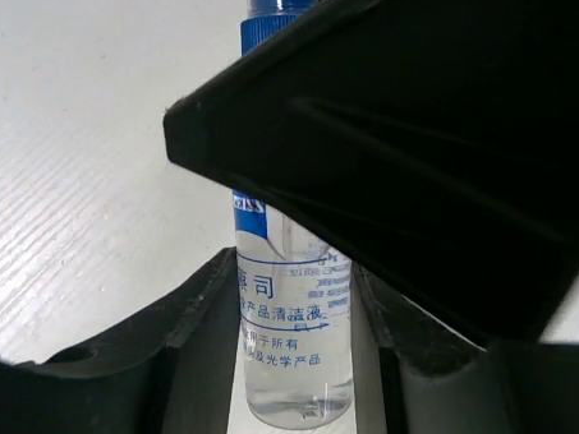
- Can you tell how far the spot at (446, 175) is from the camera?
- Approximately 0.076 m.
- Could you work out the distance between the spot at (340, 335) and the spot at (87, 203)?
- Approximately 0.161 m.
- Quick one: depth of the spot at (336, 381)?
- Approximately 0.135 m.
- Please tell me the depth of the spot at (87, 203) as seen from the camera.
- Approximately 0.244 m.
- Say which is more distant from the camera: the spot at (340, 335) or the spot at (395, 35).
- The spot at (340, 335).
